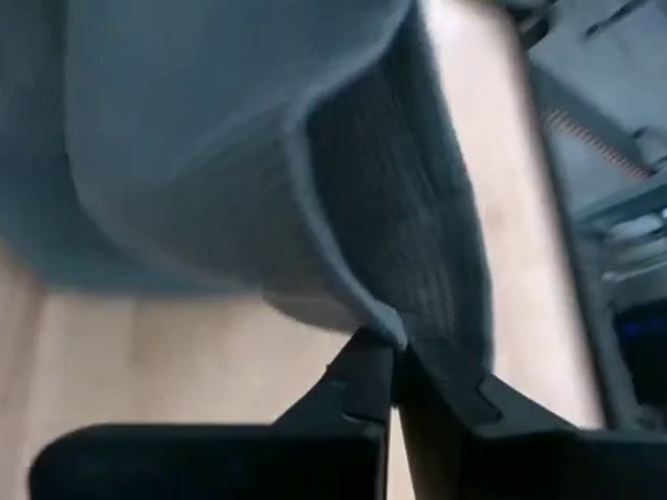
[request] Please compute the straight-line distance between the surface at (620, 377) and the surface at (566, 370). (Unit: metres)
[reply] 0.1 metres
[request] quick q: the surface at (562, 59) under 1 metre from the cam?
[reply] No
[request] Pick the farther one: the surface at (585, 157) or the surface at (632, 95).
[reply] The surface at (632, 95)
[request] does the surface at (573, 64) sit further than 1 metre away from the lens
[reply] Yes
[request] The surface at (573, 64) is how far from the surface at (574, 39), in metres?
[reply] 0.3 metres
[request] 0.87 metres: is the surface at (620, 377) farther than that from the camera?
[reply] No
